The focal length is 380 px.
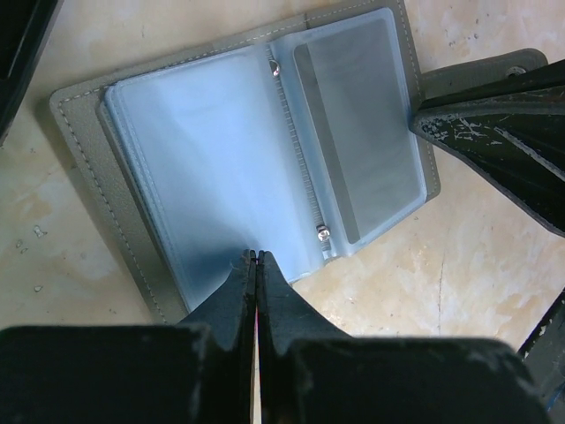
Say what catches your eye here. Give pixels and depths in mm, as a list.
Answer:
- silvery-grey card [357, 132]: 168 mm

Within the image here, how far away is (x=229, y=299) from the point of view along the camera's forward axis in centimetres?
9.4

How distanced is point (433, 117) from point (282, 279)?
0.11m

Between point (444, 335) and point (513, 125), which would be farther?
point (444, 335)

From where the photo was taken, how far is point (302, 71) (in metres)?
0.15

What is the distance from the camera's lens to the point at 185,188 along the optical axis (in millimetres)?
134

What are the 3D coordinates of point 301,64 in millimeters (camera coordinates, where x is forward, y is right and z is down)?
(150, 7, -58)

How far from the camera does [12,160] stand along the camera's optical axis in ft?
0.37

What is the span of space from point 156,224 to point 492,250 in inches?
8.48

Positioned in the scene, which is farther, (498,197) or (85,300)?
(498,197)

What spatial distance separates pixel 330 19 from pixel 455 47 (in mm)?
83

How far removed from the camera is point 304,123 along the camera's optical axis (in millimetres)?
155

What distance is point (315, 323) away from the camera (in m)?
0.08

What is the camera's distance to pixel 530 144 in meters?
0.16

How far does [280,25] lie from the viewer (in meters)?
0.15

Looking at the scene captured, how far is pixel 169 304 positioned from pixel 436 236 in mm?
153

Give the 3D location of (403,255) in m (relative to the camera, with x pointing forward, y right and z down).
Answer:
(0.209, 0.064, 0.023)

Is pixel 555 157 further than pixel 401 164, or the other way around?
pixel 401 164
